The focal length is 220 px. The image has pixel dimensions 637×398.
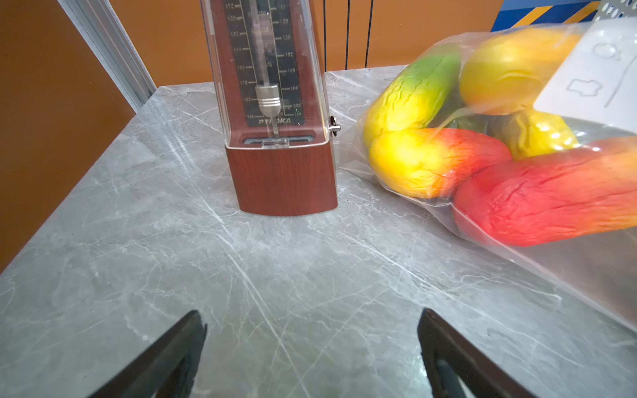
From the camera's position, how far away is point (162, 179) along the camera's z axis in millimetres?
247

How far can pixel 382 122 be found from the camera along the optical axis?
0.199 meters

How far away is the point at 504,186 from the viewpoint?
0.134 meters

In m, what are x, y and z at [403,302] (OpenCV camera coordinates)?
(0.063, 0.069, 0.153)

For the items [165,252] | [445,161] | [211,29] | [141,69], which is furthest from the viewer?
[141,69]

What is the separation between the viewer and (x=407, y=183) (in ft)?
0.561

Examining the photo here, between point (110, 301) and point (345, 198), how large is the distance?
0.202 metres

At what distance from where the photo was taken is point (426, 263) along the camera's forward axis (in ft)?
0.553

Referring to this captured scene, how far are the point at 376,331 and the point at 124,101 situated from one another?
0.495 m

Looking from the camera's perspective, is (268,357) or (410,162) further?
(410,162)

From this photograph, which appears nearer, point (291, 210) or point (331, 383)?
point (331, 383)

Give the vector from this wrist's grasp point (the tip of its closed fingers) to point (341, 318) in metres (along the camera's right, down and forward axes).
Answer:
(0.020, 0.027, 0.054)

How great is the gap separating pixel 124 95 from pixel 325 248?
1.438ft

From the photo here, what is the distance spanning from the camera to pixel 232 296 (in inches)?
6.45

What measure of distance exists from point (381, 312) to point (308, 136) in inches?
4.86

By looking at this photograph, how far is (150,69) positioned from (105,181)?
9.66 inches

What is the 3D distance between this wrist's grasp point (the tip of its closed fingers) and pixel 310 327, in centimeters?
6.1

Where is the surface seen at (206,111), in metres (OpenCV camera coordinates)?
(-0.156, -0.116, 0.330)

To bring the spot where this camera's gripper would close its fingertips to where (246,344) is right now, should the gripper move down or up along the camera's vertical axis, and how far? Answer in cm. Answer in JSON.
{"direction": "down", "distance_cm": 4.0}

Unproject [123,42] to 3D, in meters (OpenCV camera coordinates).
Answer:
(-0.301, -0.228, 0.355)

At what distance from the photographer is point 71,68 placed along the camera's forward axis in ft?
0.995

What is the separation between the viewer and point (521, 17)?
36.1 centimetres

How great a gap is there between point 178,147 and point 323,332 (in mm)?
261

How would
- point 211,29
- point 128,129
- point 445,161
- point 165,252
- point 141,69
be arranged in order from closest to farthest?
point 211,29
point 445,161
point 165,252
point 128,129
point 141,69

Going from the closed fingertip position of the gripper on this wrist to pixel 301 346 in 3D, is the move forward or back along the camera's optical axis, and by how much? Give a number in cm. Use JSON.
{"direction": "forward", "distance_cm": 4.6}

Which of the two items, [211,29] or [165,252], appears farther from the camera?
[165,252]

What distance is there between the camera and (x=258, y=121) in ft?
0.506
